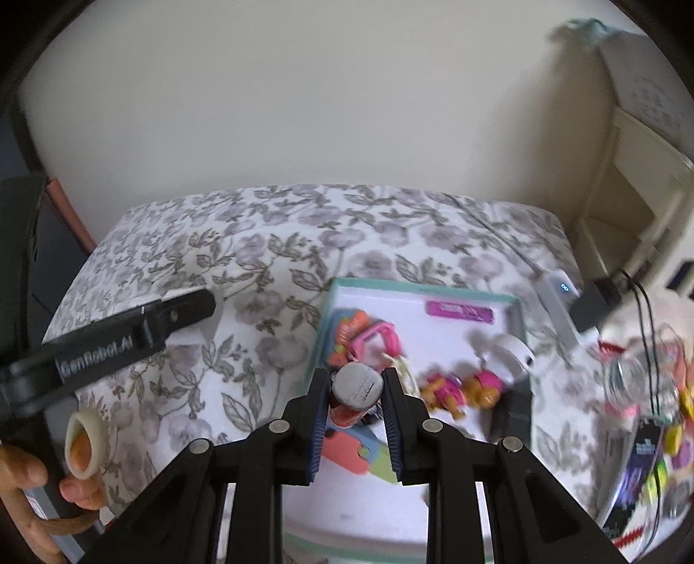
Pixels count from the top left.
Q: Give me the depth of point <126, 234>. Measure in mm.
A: 565
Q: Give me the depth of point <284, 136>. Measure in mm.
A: 448
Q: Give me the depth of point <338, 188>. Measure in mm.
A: 488
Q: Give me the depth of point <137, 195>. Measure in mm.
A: 644
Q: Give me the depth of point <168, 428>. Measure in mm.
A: 257
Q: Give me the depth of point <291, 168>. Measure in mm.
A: 505
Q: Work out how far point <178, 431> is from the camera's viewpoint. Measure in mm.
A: 255
